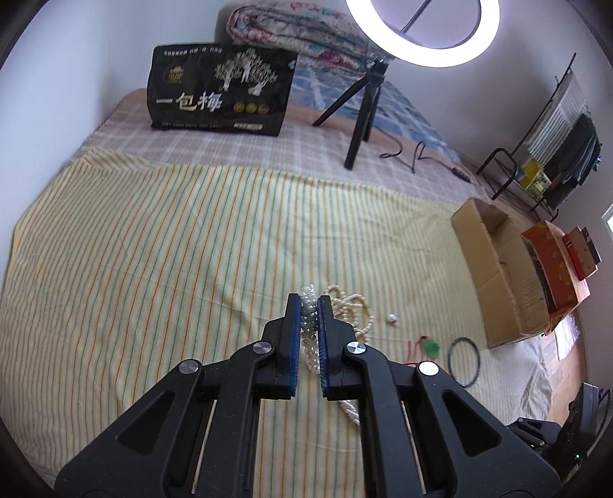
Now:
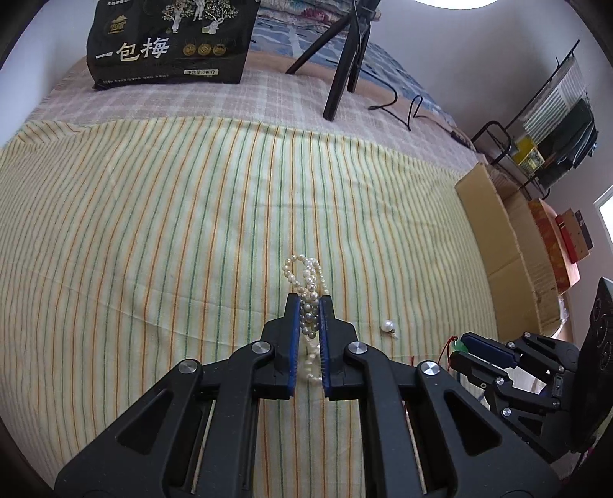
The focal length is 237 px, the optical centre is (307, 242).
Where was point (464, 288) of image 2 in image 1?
[453, 297]
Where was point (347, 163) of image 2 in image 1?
[363, 206]
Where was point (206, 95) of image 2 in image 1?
[254, 147]
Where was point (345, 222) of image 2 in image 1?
[362, 249]
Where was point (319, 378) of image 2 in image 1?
hidden
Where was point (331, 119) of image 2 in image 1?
[351, 168]
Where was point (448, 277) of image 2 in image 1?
[439, 288]
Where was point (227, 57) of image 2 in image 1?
[269, 115]
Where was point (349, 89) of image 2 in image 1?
[365, 139]
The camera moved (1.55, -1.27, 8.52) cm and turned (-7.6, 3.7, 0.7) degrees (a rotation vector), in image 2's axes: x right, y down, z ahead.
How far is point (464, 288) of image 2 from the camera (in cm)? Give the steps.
Same point in image 1: (453, 297)
Lens distortion: too large to triangulate
Depth by eye ≈ 20.4 cm
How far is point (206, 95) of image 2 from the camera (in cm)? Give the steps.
Same point in image 1: (254, 147)
Lens distortion: too large to triangulate
Depth by eye ≈ 21.6 cm
